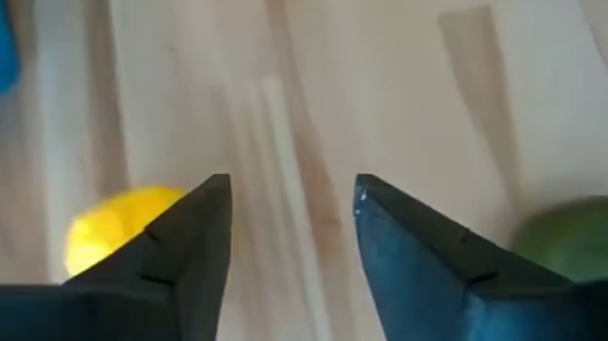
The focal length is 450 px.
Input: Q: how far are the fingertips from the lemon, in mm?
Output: 101 millimeters.
